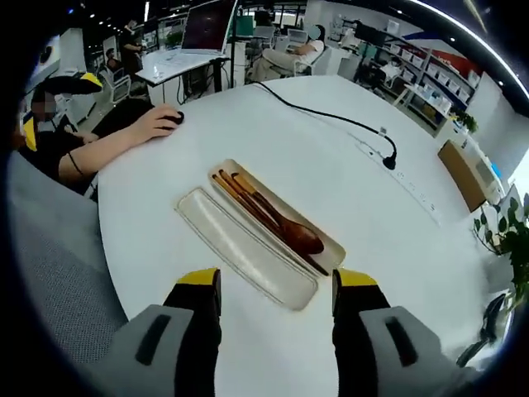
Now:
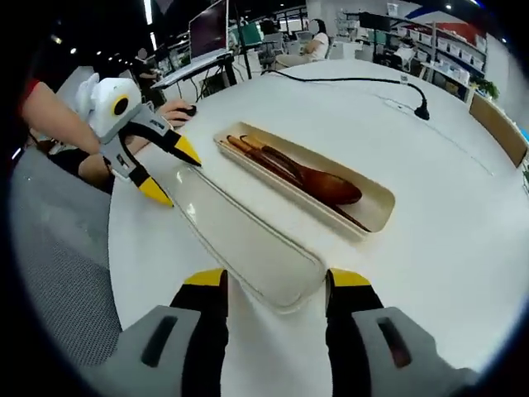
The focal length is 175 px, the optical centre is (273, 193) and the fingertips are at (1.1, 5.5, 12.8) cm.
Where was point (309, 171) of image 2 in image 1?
[288, 222]
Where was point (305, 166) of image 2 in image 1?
[286, 217]
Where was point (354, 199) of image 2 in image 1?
[317, 251]
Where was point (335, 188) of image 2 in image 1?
[305, 240]
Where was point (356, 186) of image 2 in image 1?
[321, 240]
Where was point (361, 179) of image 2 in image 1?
[325, 237]
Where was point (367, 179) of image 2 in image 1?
[329, 238]
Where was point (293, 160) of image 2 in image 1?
[277, 210]
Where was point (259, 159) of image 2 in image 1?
[248, 201]
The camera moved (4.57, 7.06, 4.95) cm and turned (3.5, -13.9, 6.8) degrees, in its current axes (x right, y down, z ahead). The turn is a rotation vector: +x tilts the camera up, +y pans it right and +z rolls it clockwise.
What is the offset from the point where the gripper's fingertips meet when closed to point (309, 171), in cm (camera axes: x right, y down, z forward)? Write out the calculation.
Same point in image 1: (288, 222)
Lens distortion: small
With the camera's turn undone = (288, 222) rotated by (-3.5, 13.9, -6.8) degrees = (337, 230)
Disparity in y = 230 - 171 = 59 px
Pixels from centre = 230 - 193 = 37 px
Depth = (focal length * move down - pixels from centre * move ahead) / disparity = (175 * 7.06 - 37 * 4.95) / 59 = (1235.5 - 183.15) / 59 = 1052.35 / 59 = 17.8 cm
Right of the camera = (x - centre x) * depth / focal length = (309 - 273) * 17.8 / 175 = 3.7 cm
Down from the camera = (y - centre y) * depth / focal length = (171 - 193) * 17.8 / 175 = -2.2 cm
From the fingertips = (right, down, depth) - fingertips = (3.7, -2.2, 17.8) - (1.1, 5.5, 12.8) = (2.6, -7.7, 5.0) cm
Between the fingers? no
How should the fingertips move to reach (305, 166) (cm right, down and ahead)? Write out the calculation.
Same point in image 1: (286, 217)
Lens distortion: small
With the camera's turn undone = (286, 217) rotated by (-3.5, 13.9, -6.8) degrees = (334, 225)
Disparity in y = 225 - 166 = 59 px
Pixels from centre = 225 - 193 = 32 px
Depth = (focal length * move down - pixels from centre * move ahead) / disparity = (175 * 7.06 - 32 * 4.95) / 59 = (1235.5 - 158.4) / 59 = 1077.1 / 59 = 18.3 cm
Right of the camera = (x - centre x) * depth / focal length = (305 - 273) * 18.3 / 175 = 3.3 cm
Down from the camera = (y - centre y) * depth / focal length = (166 - 193) * 18.3 / 175 = -2.8 cm
From the fingertips = (right, down, depth) - fingertips = (3.3, -2.8, 18.3) - (1.1, 5.5, 12.8) = (2.2, -8.3, 5.5) cm
Between the fingers? no
